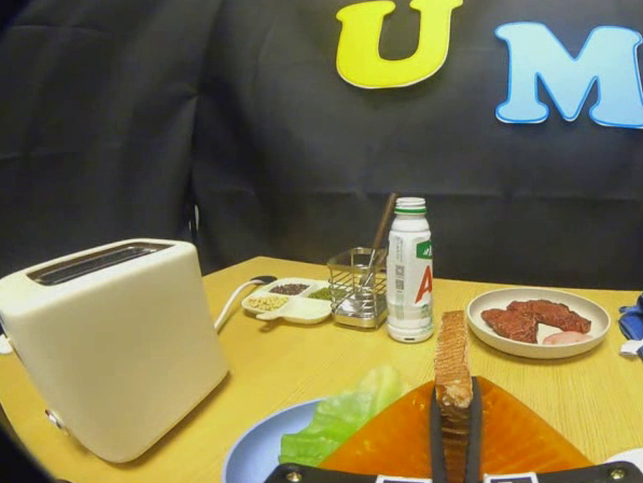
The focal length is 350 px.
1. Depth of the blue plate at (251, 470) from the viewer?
Somewhere near 21.3 cm.
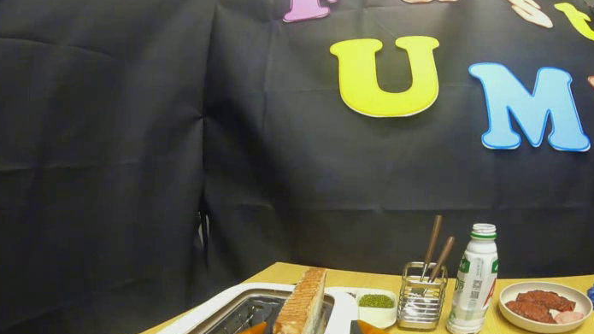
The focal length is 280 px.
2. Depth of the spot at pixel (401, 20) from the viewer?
Somewhere near 77.0 cm.
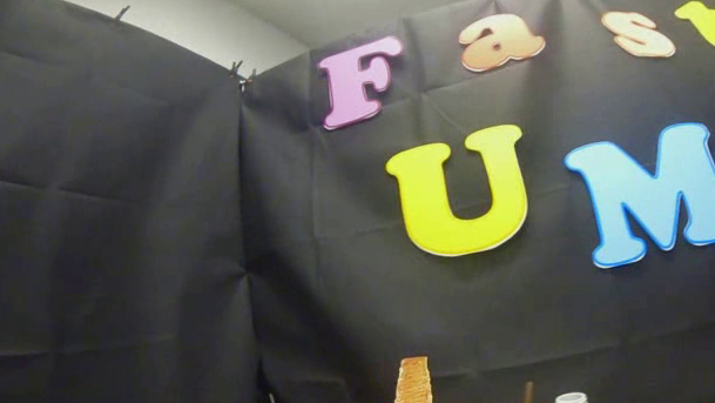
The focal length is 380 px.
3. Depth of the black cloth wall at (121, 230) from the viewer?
Somewhere near 79.6 cm.
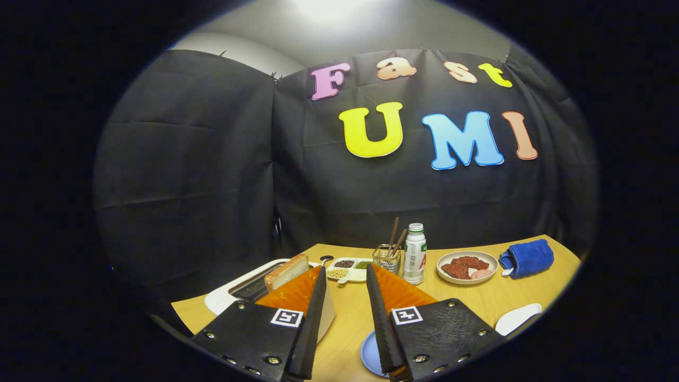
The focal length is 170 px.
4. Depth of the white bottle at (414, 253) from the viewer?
Somewhere near 39.2 cm.
